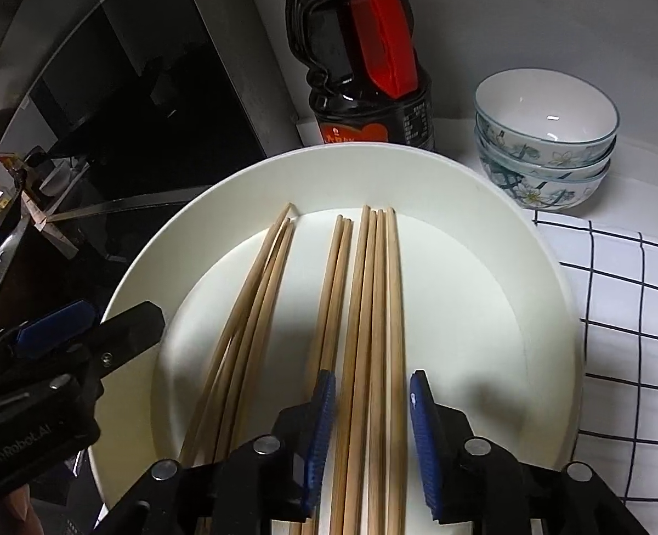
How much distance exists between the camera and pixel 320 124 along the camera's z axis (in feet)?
0.86

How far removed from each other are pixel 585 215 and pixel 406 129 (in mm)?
173

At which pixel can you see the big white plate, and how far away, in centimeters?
(529, 281), 15.3 centimeters

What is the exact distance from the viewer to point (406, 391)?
174 mm

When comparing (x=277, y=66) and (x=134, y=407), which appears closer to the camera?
(x=134, y=407)

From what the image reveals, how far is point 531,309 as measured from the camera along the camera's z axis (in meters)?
0.15

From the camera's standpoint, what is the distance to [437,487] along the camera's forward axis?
6.2 centimetres

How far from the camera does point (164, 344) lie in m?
0.25

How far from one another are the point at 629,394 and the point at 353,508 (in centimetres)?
18.8

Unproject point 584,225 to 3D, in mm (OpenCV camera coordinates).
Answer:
(196, -39, 206)

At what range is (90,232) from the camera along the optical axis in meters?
0.52

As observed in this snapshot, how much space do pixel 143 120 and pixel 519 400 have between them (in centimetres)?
45.4

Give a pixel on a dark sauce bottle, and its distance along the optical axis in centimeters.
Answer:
(364, 68), 21.6 centimeters

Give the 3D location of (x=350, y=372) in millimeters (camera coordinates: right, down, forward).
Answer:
(12, 60, 187)

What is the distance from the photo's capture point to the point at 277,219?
0.28 m

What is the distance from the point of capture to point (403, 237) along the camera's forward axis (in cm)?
23.8

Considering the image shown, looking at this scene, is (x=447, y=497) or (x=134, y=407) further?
(x=134, y=407)

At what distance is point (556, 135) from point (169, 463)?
0.30 meters

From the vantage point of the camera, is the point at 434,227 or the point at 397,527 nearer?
the point at 397,527
